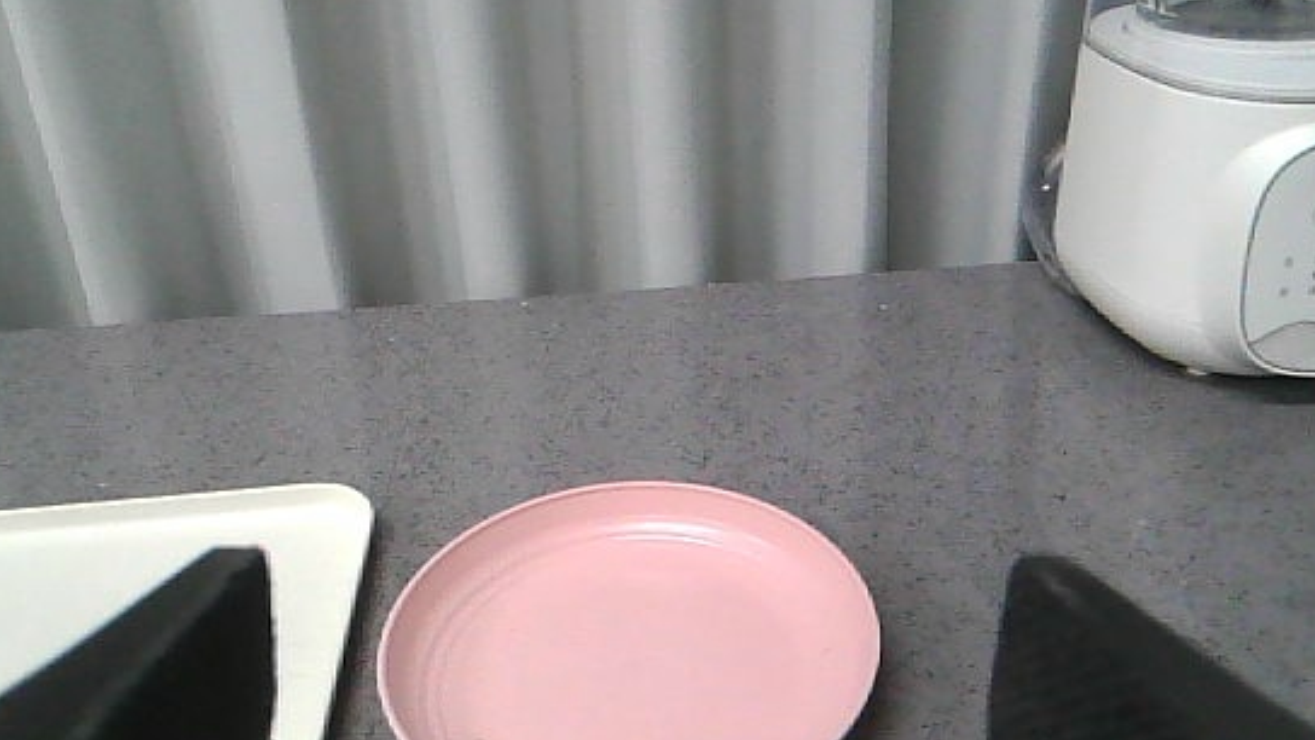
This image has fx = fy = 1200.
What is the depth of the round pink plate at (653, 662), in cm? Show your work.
True span ≈ 19.0 cm
Edge pixels: (378, 662), (876, 662)
Span in pixels = 876 − 378 = 498 px
Depth = focal length × true span ÷ span in pixels = 1200 × 19.0 ÷ 498 = 45.8 cm
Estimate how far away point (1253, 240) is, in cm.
59.2
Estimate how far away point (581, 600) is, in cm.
52.0
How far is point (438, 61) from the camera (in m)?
0.756
